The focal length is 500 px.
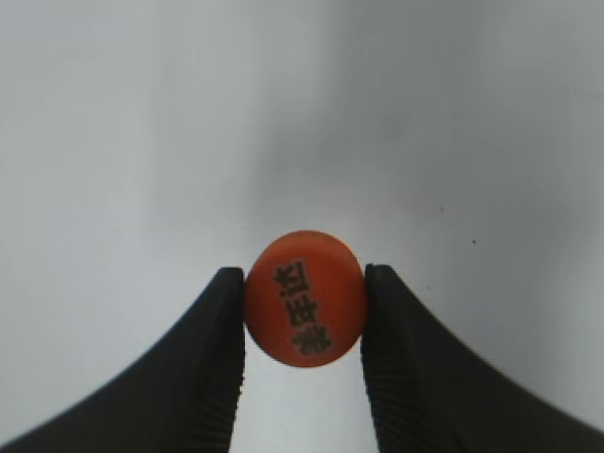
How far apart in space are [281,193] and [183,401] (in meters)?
0.095

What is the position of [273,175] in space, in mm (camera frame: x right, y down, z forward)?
(-9, -16, 157)

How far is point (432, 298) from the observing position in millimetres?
160

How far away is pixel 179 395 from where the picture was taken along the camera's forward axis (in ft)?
0.234

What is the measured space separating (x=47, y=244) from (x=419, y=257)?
12.3 cm

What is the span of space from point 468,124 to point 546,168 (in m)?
0.027

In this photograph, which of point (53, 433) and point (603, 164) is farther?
point (603, 164)

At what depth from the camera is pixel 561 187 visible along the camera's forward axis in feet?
0.490

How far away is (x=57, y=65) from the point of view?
15.6 cm

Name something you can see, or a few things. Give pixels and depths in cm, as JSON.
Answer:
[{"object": "small orange cap", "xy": [306, 296], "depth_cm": 10.6}]

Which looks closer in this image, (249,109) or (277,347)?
(277,347)

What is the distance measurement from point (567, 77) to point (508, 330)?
7.9cm

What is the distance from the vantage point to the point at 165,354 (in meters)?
0.083

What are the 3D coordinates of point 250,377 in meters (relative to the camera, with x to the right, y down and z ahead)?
(-0.017, 0.051, 0.172)

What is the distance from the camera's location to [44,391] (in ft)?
0.591

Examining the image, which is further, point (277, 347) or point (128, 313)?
point (128, 313)

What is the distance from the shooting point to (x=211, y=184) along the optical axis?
0.159 meters

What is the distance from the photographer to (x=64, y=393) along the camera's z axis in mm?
179
